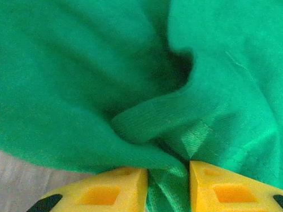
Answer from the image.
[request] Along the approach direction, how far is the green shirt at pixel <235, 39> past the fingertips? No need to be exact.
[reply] 0.04 meters
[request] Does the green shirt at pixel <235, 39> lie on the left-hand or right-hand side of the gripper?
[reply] right
